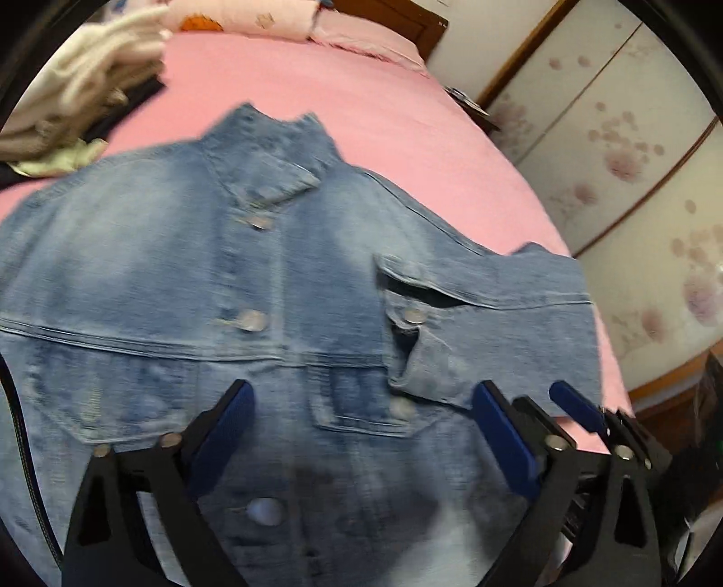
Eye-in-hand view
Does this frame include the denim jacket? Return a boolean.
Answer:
True
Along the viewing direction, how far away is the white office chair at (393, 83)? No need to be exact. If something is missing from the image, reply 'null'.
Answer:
null
